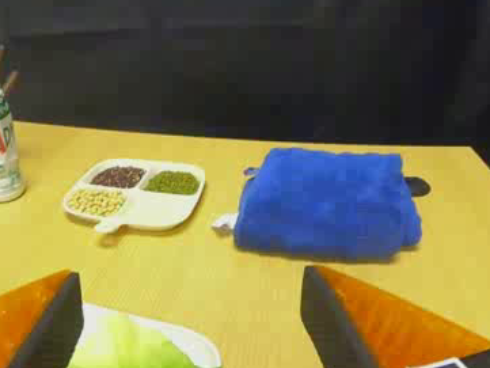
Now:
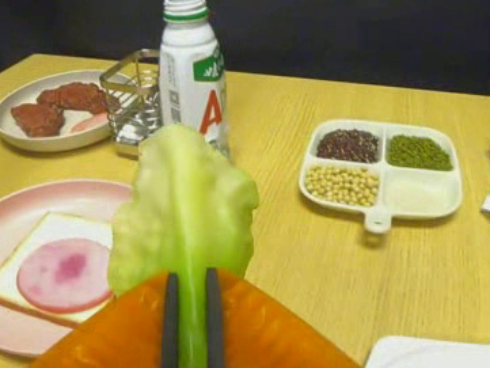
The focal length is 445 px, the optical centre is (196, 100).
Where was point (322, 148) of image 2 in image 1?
[96, 178]
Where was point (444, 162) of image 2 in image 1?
[192, 189]
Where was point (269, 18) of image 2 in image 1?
[93, 81]
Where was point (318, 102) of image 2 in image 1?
[116, 147]
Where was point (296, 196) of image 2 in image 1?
[60, 209]
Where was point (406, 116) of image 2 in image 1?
[183, 156]
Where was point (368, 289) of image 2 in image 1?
[88, 273]
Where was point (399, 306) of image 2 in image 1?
[107, 286]
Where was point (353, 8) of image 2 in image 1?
[161, 70]
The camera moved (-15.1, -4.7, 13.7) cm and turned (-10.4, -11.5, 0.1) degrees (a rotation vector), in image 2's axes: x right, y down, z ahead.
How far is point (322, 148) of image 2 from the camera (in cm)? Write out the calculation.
In image 1: (96, 178)
Lens distortion: too large to triangulate
Depth by eye ≈ 45.8 cm
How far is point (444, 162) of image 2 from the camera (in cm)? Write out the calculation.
In image 1: (192, 189)
Lens distortion: too large to triangulate
Depth by eye ≈ 40.3 cm
